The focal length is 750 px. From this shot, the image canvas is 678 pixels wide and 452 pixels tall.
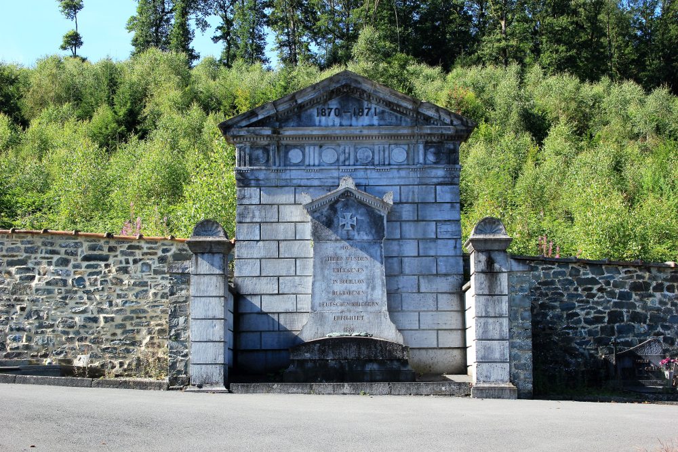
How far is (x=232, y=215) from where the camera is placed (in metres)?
21.8

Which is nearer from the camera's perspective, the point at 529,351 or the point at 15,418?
the point at 15,418

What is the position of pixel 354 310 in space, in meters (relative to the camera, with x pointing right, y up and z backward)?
(0.27, -1.42, -12.68)

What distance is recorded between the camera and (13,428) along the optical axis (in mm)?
6887

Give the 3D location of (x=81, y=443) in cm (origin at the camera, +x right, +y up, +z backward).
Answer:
(-225, -190, -658)

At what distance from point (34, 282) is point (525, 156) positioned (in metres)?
25.9

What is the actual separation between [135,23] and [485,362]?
49.3 m

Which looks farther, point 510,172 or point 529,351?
point 510,172

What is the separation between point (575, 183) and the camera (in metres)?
29.7

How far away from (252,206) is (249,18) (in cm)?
4127

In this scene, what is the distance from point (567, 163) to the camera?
33.9m

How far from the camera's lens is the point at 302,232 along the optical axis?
13273 millimetres

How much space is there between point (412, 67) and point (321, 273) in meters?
36.6

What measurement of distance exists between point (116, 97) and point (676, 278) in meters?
33.8

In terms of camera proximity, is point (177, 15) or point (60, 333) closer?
point (60, 333)

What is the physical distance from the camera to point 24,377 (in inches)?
475

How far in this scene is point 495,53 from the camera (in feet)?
158

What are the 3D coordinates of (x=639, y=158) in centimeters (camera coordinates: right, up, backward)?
(1377, 310, -3450)

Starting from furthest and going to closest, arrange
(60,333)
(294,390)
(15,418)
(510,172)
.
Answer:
(510,172)
(60,333)
(294,390)
(15,418)

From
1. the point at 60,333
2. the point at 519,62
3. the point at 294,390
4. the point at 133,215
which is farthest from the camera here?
the point at 519,62

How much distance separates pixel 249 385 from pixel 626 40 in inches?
1729

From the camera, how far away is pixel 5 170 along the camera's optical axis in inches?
1174

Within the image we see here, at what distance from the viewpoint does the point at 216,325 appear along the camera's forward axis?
11.9 metres
